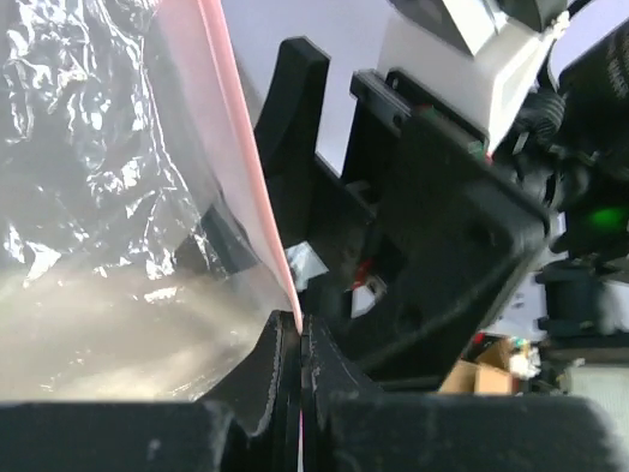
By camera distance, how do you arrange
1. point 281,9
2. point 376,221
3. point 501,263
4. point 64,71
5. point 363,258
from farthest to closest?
point 281,9
point 64,71
point 363,258
point 376,221
point 501,263

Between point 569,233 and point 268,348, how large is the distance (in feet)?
0.637

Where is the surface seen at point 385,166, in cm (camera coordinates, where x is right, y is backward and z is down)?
(2.7, -18.2, -2.6)

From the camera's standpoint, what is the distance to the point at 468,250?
12.9cm

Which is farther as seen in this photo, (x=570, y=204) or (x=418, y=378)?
(x=570, y=204)

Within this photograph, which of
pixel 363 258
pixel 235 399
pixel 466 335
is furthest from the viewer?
pixel 363 258

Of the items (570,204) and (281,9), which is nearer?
(570,204)

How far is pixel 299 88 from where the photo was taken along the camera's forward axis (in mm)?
176

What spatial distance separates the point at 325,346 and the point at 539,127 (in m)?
0.139

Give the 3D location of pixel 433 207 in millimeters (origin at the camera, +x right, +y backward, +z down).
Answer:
(38, -151, -9)

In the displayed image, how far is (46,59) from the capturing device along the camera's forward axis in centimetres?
30.6

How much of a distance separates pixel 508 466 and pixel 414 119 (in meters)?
0.131

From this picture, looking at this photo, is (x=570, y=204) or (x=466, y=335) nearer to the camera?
(x=466, y=335)

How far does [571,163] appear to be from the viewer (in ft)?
0.651

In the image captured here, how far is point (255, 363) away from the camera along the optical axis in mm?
97

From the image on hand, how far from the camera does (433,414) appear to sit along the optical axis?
0.033 m

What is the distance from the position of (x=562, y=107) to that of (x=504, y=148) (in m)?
0.030

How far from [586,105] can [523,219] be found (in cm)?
9.2

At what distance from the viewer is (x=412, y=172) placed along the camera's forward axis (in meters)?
0.156

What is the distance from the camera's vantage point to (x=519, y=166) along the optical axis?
0.191 m

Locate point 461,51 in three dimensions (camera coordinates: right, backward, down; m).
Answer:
(0.045, -0.146, -0.056)

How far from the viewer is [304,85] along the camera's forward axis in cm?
17.5

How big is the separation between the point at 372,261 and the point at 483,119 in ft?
0.249
